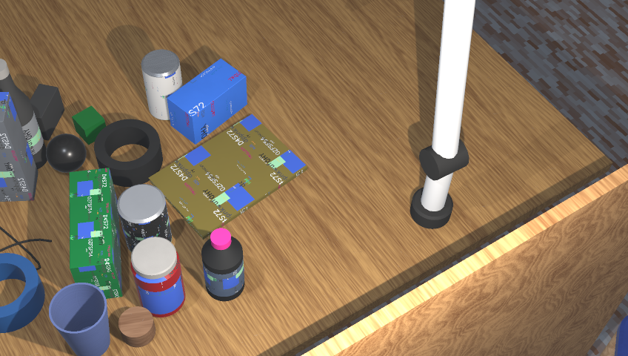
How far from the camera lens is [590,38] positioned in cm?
271.2

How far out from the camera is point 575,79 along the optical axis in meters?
2.606

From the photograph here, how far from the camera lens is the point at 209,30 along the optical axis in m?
1.721

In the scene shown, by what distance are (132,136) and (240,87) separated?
0.685 ft

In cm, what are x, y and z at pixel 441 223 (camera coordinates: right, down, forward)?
(21.2, 7.6, 144.7)

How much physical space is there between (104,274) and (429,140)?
0.628 m

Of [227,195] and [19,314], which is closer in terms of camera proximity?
[19,314]

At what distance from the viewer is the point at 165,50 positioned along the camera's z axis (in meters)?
1.514

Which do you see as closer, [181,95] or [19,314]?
[19,314]

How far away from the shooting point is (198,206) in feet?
4.786

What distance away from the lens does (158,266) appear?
49.08 inches

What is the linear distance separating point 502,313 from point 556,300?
17.5cm

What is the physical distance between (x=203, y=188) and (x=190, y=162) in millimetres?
62

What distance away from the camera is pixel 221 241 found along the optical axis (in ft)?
4.154

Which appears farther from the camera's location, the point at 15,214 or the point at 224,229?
the point at 15,214

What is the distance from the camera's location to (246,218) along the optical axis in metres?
1.459

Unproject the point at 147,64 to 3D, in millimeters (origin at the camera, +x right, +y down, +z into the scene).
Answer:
(-287, -196, 1494)
